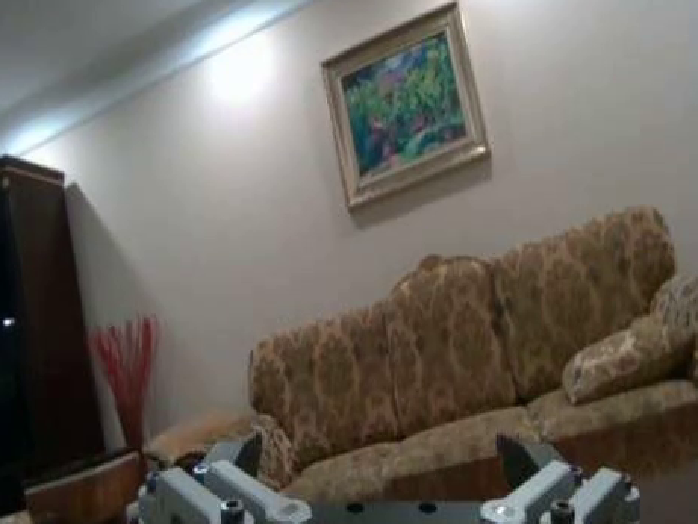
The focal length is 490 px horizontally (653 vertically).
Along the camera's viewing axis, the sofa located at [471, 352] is 226.2 centimeters out.
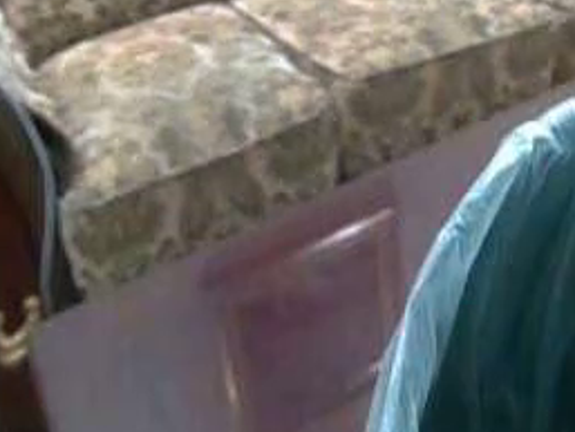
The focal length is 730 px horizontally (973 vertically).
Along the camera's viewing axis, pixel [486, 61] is 153.4 centimeters out.
